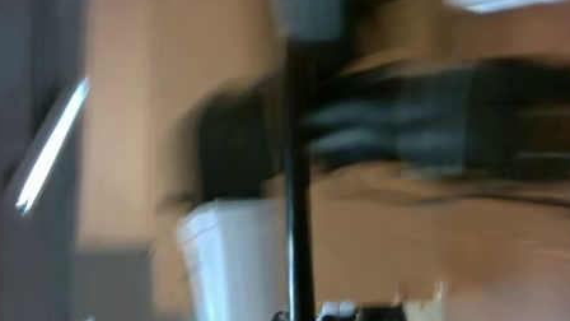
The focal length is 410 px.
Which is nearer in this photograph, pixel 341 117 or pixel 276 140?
pixel 341 117

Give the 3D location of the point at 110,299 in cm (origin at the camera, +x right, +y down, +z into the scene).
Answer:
(-143.7, 115.2, 345.2)

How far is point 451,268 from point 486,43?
1.484 ft

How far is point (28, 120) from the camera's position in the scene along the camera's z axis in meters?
3.18

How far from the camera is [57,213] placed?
3.33 meters

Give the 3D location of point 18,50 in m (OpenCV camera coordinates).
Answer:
(-1.894, -0.781, 3.123)

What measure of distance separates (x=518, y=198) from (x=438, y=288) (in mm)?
371

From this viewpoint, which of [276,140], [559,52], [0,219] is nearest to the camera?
[276,140]

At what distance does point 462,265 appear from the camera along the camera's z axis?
0.79m

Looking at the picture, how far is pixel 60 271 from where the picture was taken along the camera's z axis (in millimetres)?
3366

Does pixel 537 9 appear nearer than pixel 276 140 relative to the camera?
No

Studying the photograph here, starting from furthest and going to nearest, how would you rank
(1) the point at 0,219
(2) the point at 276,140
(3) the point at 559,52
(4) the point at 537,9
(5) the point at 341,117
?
(1) the point at 0,219
(4) the point at 537,9
(3) the point at 559,52
(2) the point at 276,140
(5) the point at 341,117

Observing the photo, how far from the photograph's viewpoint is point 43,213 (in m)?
3.31

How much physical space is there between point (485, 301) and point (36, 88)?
3358mm

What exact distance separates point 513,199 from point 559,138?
495 mm

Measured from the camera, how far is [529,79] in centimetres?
19.5

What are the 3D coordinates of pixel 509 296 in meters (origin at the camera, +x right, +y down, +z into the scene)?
(0.369, 0.222, 0.638)

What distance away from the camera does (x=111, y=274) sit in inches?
135.52

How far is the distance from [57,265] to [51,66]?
1.53 metres

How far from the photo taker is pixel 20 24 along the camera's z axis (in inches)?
122.35

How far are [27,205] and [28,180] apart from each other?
200 mm

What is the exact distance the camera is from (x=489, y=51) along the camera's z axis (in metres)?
0.70
